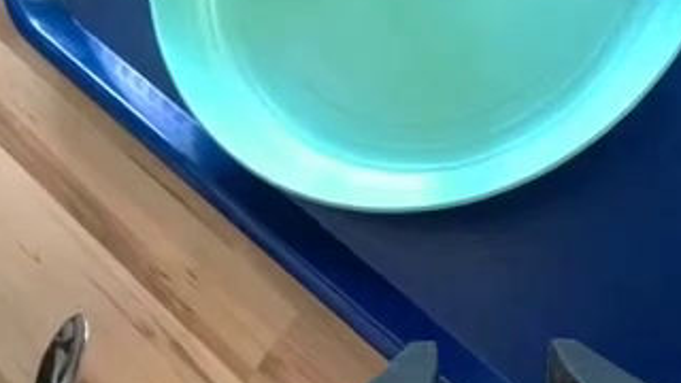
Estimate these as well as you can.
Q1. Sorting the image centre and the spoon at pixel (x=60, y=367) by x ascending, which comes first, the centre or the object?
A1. the object

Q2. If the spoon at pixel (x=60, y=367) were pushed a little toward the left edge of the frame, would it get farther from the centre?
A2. yes

